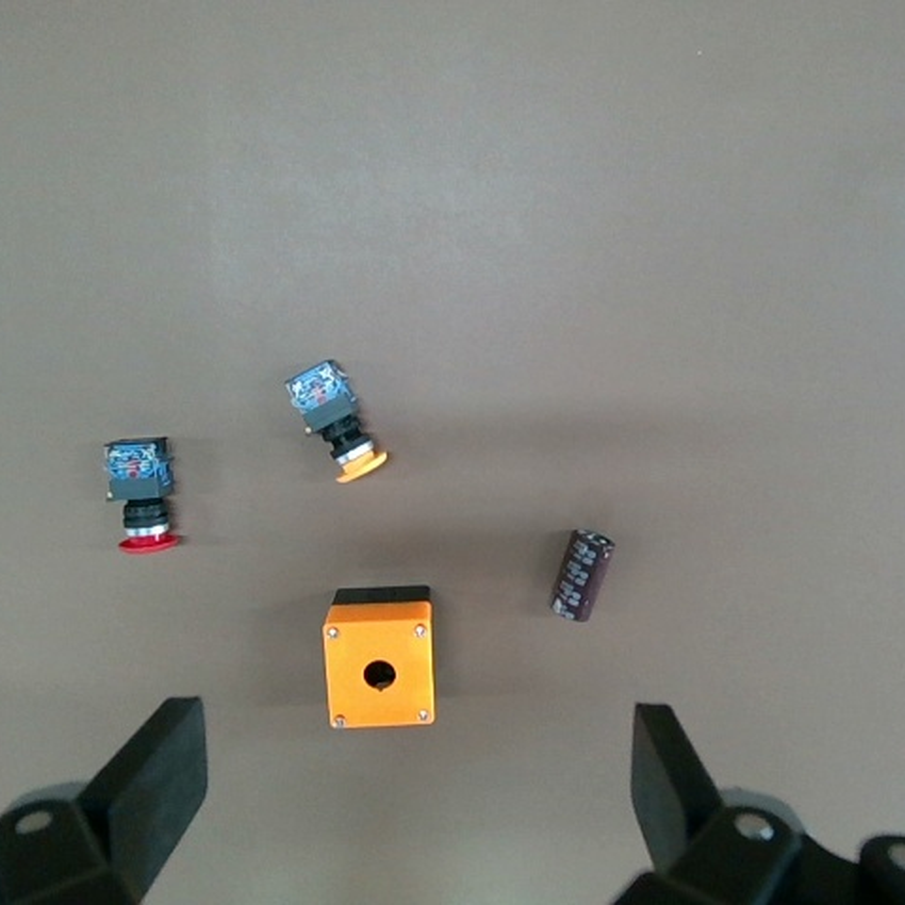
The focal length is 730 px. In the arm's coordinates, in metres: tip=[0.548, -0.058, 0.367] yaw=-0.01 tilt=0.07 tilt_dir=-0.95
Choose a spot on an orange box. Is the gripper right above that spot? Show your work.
Orange box: pixel (379, 626)
Going straight down, the gripper lands at: (431, 449)
Gap right in the image ≈ -0.037 m
Gap up in the image ≈ -0.110 m
Image right, in the arm's axes = (cos(yaw), sin(yaw)) = (cos(-0.01), sin(-0.01)) = (1.000, -0.010)
Image up, in the arm's axes = (-sin(yaw), cos(yaw)) = (0.010, 1.000)
Move = gap right · image right + gap up · image up = -0.037 · (1.000, -0.010) + (-0.110) · (0.010, 1.000) = (-0.038, -0.110) m
Goal = tip + move = (0.548, -0.058) + (-0.038, -0.110) = (0.510, -0.168) m
Length of the move = √((-0.038)² + (-0.110)²) = 0.116 m
Lined up (within 0.02 m)? 0.116 ≥ 0.02, so no
